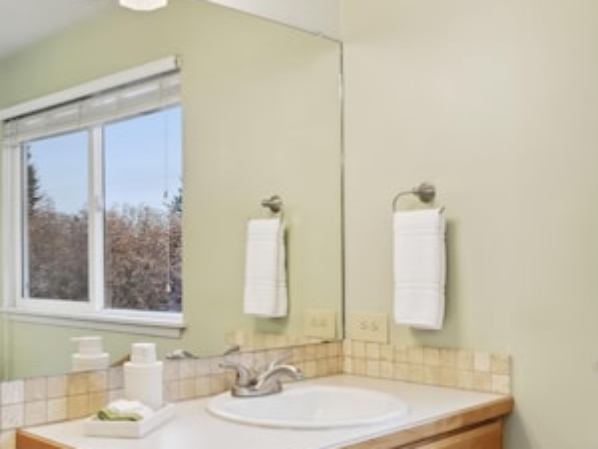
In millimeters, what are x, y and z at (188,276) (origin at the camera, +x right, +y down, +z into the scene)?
(-314, 148, 2021)

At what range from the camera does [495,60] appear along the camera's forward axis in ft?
6.60

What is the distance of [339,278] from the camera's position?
2.33 meters

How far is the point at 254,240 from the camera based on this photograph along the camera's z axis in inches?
87.3

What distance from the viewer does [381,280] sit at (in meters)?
2.24

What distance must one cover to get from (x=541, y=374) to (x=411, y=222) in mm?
541

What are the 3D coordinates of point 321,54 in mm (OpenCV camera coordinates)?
(71, -539, 2383)

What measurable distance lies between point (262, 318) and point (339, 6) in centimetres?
104

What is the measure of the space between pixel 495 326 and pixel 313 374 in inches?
22.7

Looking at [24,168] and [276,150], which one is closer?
[24,168]

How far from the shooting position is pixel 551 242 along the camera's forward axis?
6.18ft

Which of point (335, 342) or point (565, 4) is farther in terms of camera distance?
point (335, 342)

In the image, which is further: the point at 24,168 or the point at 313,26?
the point at 313,26

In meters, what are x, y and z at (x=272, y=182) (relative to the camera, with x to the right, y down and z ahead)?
(-0.09, -0.13, 2.27)

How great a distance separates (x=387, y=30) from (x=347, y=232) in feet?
2.05

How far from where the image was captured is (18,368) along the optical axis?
1.54 metres

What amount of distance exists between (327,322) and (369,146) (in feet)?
1.87

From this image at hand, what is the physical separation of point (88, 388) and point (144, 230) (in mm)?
476

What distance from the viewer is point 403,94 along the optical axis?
86.9 inches

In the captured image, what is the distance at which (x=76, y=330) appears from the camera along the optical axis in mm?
1710

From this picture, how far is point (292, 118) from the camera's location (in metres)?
2.32
